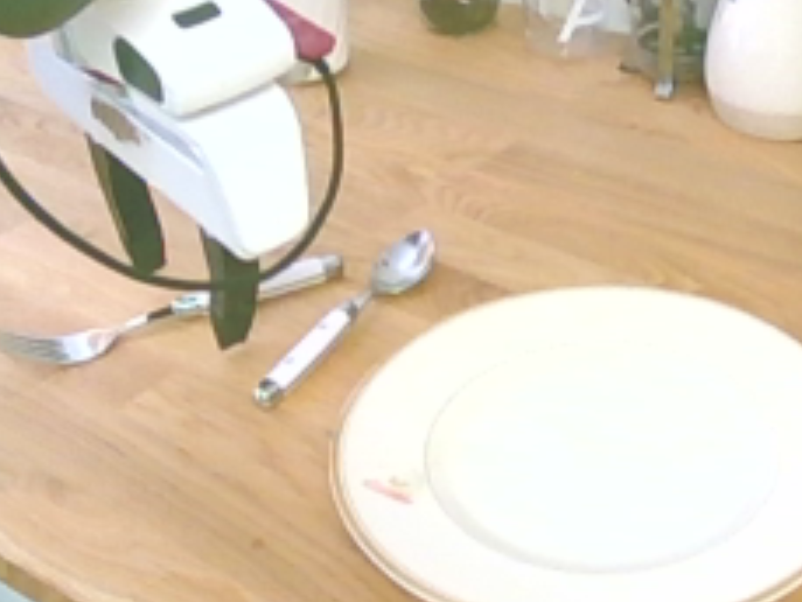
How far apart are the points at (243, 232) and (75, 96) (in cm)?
14.6
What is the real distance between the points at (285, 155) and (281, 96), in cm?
2.6
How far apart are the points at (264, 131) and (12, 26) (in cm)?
12.7
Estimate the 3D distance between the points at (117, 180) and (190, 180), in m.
0.114
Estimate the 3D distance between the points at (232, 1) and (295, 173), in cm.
7.9
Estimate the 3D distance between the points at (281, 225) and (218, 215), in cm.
2.9
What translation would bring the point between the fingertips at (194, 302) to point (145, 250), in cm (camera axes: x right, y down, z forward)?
-2.9, -3.0, 0.7
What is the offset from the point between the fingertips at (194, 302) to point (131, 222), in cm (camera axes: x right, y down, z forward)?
-3.2, -4.3, -1.0
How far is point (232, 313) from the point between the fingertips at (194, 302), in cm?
6.1
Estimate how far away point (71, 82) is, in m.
0.692
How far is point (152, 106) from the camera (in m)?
0.609
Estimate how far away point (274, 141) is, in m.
0.617
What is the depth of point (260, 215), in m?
0.628
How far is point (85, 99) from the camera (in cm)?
68.9
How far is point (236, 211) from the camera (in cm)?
61.8
